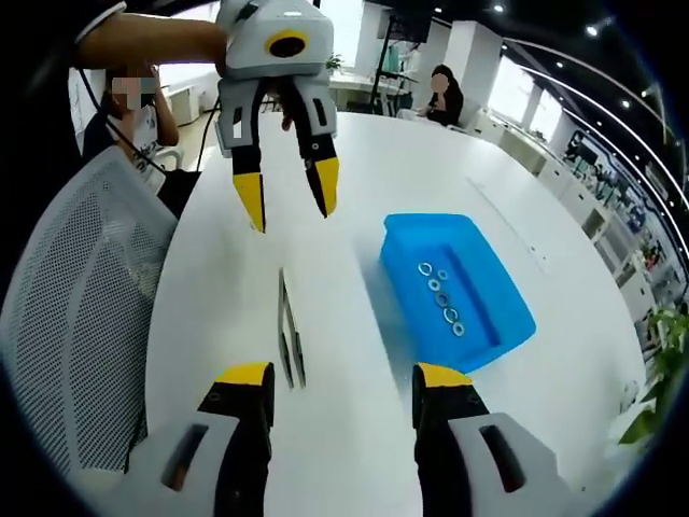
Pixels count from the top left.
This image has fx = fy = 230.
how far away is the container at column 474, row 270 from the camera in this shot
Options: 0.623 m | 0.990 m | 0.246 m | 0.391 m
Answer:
0.246 m
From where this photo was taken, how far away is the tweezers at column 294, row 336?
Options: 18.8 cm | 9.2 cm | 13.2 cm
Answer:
18.8 cm
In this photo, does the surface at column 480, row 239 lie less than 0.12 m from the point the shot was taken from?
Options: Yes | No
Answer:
No
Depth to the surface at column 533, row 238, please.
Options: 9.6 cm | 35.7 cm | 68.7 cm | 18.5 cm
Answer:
35.7 cm
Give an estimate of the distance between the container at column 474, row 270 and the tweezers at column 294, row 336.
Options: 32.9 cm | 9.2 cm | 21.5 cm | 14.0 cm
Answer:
21.5 cm
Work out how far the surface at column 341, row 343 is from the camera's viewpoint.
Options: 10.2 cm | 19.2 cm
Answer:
19.2 cm
